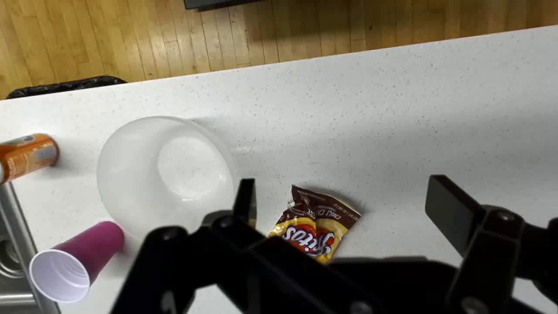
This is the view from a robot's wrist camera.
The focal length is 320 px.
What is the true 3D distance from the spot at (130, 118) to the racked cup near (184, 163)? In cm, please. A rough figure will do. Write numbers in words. Can't see any racked cup.
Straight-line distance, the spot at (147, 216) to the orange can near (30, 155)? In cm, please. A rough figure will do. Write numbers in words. Nineteen centimetres.
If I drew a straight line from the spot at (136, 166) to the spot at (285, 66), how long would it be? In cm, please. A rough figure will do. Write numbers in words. Twenty-eight centimetres.
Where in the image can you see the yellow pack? (316, 220)
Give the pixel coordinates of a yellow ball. Can't see any yellow ball.
